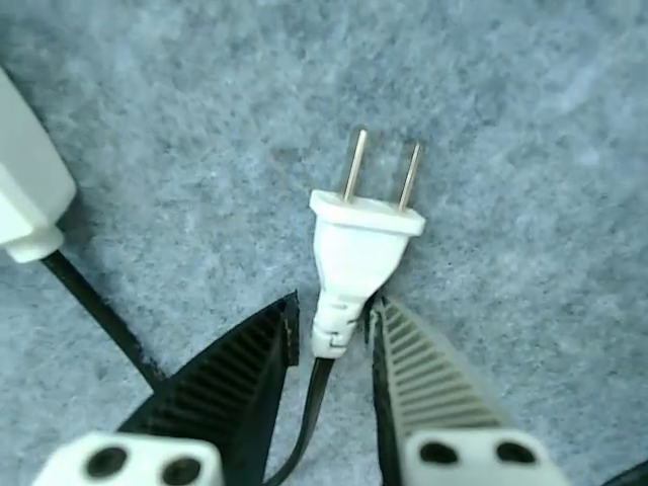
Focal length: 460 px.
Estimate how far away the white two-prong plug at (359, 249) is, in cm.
10.9
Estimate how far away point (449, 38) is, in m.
0.087
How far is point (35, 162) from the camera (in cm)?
8.9
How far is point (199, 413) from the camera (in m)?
0.086
